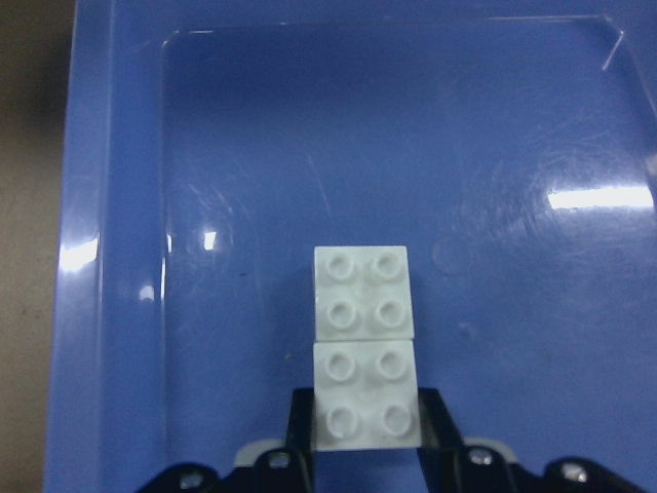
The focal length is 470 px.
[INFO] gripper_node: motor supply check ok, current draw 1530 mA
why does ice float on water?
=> Ice is less dense than liquid water because water expands when it freezes.
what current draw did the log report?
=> The log reported a current draw of 1530 mA.
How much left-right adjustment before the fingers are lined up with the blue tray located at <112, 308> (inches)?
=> Left by 3.1 in.
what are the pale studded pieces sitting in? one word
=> Tray
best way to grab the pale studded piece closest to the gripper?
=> Close the fingers gently on its left and right sides, keeping clear of the piece touching it.
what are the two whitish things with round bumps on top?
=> Toy building bricks
